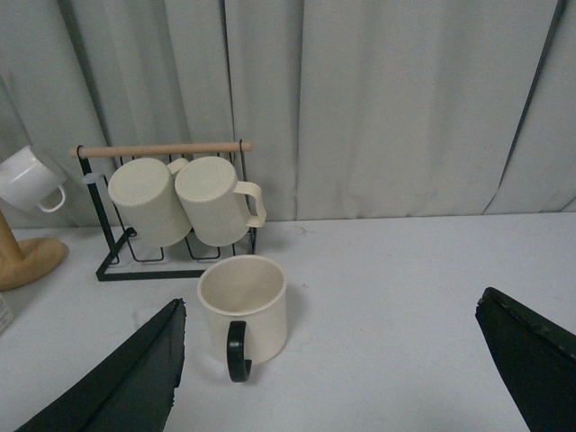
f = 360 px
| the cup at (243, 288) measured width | 8.0 centimeters. |
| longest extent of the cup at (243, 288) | 12.0 centimeters. |
